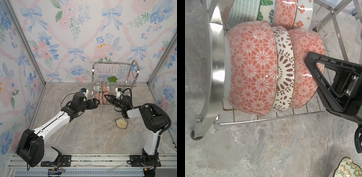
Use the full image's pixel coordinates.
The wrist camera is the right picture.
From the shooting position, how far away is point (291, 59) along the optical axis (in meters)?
0.205

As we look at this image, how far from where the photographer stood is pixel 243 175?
28.2cm

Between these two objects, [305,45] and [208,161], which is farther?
[208,161]

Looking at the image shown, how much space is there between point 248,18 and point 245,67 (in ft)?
0.326

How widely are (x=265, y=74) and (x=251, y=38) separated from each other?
0.039 meters

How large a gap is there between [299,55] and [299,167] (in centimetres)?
21.2

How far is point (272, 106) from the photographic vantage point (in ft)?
0.697

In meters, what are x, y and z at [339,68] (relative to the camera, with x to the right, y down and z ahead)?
(0.092, -0.026, 0.225)

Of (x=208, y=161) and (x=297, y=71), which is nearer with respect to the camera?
(x=297, y=71)

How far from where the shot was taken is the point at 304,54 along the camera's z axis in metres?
0.221

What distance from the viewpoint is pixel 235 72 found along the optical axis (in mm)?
190

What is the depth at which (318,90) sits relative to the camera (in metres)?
0.234

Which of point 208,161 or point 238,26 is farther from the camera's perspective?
point 208,161

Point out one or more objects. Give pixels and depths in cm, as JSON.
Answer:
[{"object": "orange bowl", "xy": [303, 75], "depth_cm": 21.9}]

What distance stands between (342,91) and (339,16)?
0.488 m

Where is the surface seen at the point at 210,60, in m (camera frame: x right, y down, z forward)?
(-0.050, -0.022, 0.160)

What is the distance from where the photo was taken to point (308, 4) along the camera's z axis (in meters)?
0.270

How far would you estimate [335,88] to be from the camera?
23.7 cm
